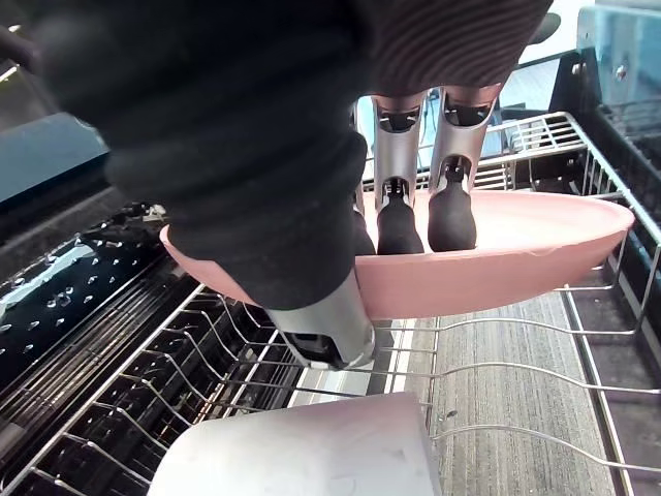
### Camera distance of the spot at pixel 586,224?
150 mm.

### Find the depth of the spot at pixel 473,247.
118 mm.

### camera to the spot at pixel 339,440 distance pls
124 mm.

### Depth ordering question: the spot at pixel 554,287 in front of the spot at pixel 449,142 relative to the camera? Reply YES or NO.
YES.

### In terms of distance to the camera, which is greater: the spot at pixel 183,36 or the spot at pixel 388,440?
The spot at pixel 388,440.

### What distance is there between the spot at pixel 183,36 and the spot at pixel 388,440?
132 mm.

